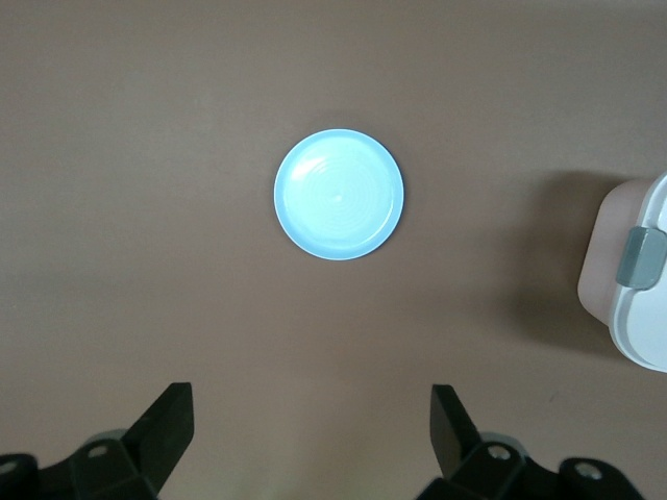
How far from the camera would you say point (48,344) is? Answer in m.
0.674 m
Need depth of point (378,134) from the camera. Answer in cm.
57.5 cm
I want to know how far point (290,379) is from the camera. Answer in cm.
64.8 cm
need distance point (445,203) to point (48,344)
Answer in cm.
68.7 cm
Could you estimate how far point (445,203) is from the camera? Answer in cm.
58.3 cm
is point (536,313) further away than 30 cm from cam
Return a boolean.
true
